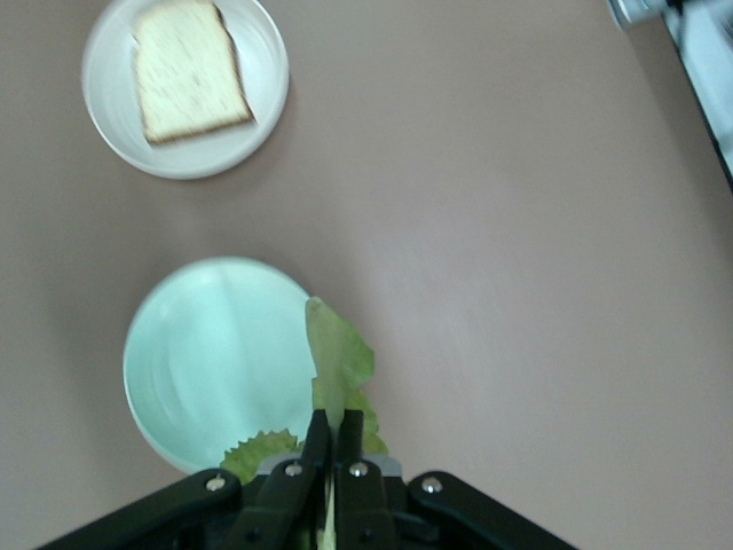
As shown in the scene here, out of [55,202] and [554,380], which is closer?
[554,380]

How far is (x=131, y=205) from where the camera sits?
0.445 metres

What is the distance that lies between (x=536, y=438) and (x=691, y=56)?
1.326 feet

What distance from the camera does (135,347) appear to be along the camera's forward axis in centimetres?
41.5

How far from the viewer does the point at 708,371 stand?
1.361ft

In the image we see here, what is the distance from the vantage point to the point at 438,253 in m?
0.431

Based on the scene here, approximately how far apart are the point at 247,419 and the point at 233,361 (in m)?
0.057

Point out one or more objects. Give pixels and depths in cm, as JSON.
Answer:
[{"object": "crinkled green lettuce leaf", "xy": [338, 362], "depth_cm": 16.7}]

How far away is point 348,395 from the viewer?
166mm

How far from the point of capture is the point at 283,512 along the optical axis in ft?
0.312

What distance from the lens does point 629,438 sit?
414 mm

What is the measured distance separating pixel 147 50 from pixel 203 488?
1.521 ft

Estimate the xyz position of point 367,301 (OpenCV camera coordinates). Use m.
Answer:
(-0.002, 0.024, 0.431)

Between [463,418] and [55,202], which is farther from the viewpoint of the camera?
[55,202]

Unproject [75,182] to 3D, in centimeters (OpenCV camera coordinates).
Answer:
(-30.1, -9.6, 44.9)

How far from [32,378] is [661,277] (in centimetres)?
62.6

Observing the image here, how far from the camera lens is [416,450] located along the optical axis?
42.1 centimetres
